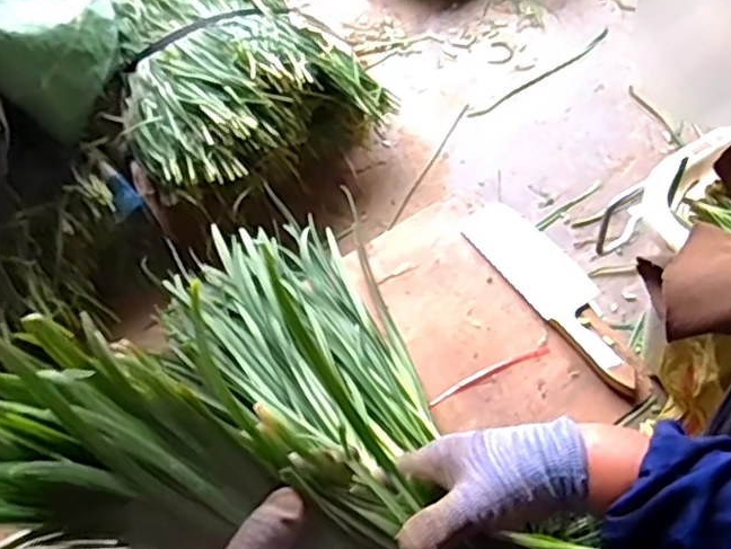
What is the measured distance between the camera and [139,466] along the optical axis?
374mm

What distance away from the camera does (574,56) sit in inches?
53.20

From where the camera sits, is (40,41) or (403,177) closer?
(40,41)

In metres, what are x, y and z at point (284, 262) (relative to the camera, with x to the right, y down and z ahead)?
(-0.089, -0.013, 0.860)

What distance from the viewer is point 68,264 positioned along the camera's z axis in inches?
44.81

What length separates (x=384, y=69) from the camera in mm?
1411

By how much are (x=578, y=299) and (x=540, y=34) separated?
0.83m

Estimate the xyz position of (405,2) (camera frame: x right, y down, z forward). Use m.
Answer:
(0.091, -0.564, 1.503)

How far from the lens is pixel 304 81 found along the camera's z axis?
3.658ft

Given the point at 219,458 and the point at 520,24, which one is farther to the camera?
the point at 520,24

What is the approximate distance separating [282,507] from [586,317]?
440 mm

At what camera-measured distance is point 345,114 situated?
124.4 cm

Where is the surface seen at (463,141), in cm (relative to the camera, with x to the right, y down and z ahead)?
(18.0, -23.9, 127.1)

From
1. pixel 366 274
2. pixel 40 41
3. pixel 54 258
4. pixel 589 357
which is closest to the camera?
pixel 589 357

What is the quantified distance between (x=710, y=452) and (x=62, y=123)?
3.267 ft

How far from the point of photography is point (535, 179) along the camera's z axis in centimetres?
119.4

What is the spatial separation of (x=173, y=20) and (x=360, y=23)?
0.44m

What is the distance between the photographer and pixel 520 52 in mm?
1383

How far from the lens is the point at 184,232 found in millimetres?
1148

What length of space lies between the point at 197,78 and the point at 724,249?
32.34 inches

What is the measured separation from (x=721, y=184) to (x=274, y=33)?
2.396 feet

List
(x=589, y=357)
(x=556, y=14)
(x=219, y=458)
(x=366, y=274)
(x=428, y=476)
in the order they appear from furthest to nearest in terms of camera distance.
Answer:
(x=556, y=14)
(x=366, y=274)
(x=589, y=357)
(x=428, y=476)
(x=219, y=458)

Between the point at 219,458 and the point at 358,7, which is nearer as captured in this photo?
the point at 219,458
